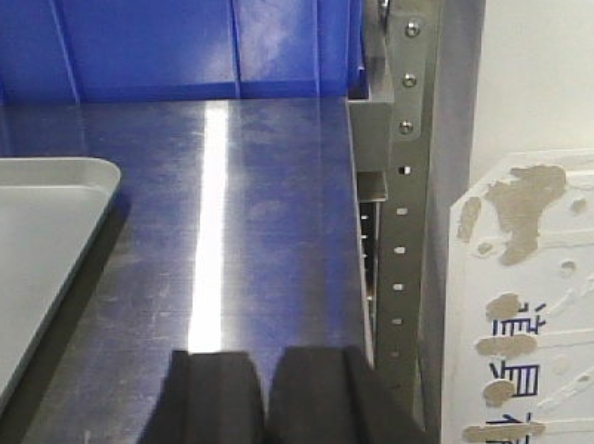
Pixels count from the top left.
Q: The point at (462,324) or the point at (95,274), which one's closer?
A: The point at (95,274).
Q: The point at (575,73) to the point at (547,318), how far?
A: 0.314 m.
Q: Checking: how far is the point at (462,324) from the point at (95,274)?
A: 0.645 m.
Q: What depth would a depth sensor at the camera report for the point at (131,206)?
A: 0.436 m.
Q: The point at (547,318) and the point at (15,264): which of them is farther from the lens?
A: The point at (547,318).
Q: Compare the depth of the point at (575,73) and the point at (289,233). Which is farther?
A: The point at (575,73).
